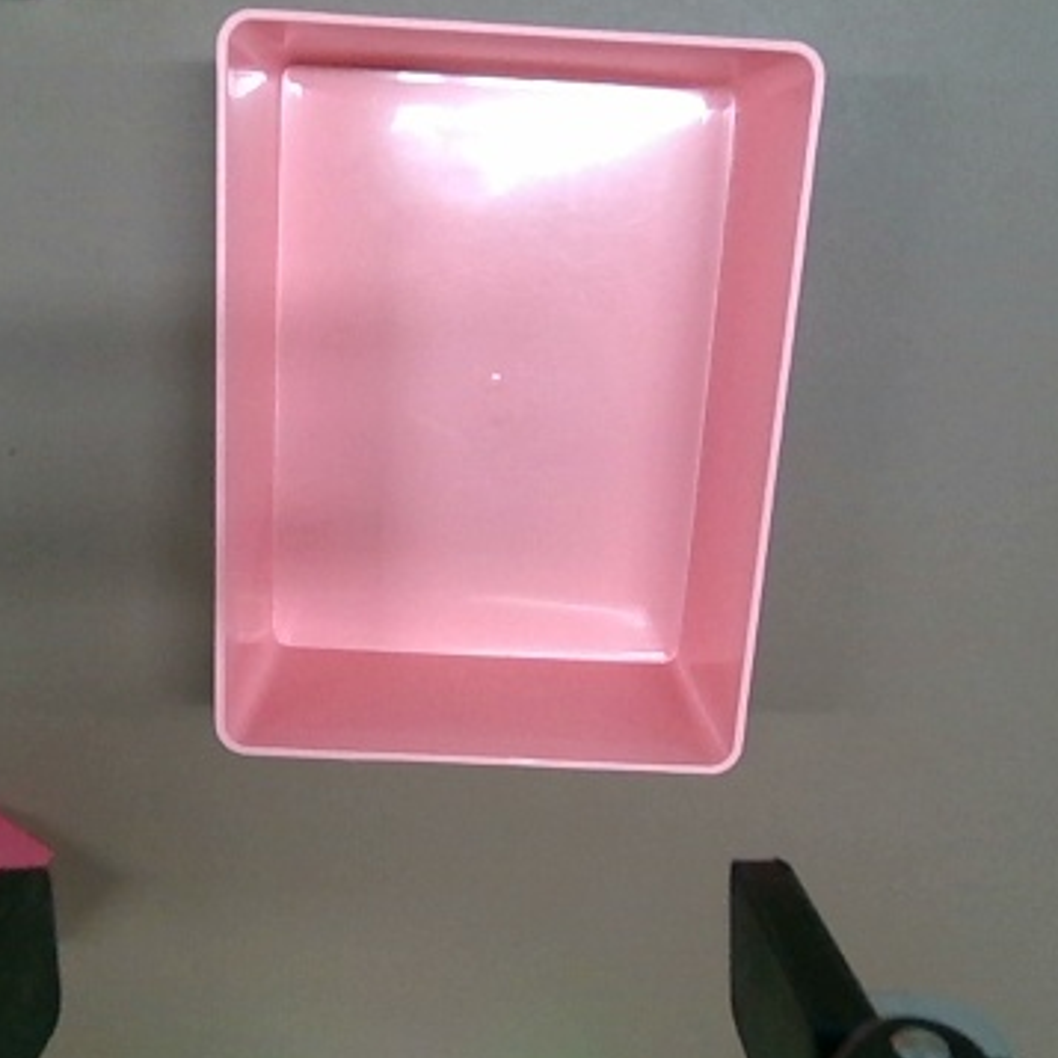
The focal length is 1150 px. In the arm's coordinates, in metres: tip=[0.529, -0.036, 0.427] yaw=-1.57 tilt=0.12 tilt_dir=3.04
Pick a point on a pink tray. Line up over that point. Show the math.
Pink tray: pixel (259, 401)
Going straight down, the gripper lands at: (449, 378)
Offset right in the image ≈ -0.091 m
Offset up in the image ≈ -0.005 m
Image right, in the arm's axes = (cos(yaw), sin(yaw)) = (cos(-1.57), sin(-1.57)) = (0.001, -1.000)
Image up, in the arm's axes = (-sin(yaw), cos(yaw)) = (1.000, 0.001)
Move = offset right × image right + offset up × image up = -0.091 × (0.001, -1.000) + (-0.005) × (1.000, 0.001) = (-0.005, 0.091) m
Goal = tip + move = (0.529, -0.036) + (-0.005, 0.091) = (0.524, 0.055) m
Distance to move = √((-0.005)² + 0.091²) = 0.091 m
Lined up before moving (within 0.02 m)? 0.091 ≥ 0.02, so no
